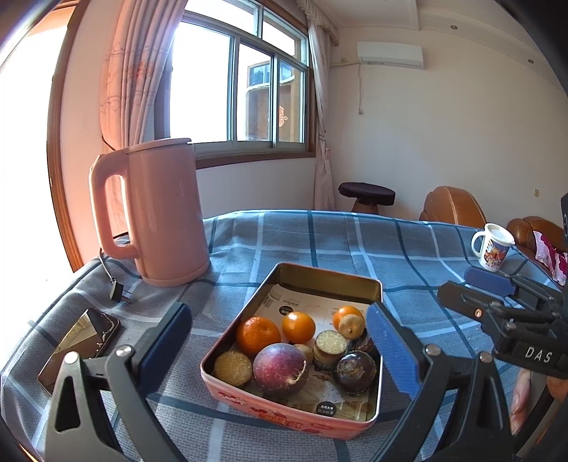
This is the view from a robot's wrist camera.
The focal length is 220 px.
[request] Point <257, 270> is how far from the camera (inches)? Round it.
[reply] 14 in.
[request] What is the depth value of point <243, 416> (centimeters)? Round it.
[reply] 15 cm.
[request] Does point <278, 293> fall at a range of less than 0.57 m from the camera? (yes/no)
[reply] Yes.
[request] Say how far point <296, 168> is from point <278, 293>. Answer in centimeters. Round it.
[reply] 194 cm.
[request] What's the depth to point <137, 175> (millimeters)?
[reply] 249 mm.
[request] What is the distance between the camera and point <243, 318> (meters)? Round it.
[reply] 0.22 m.
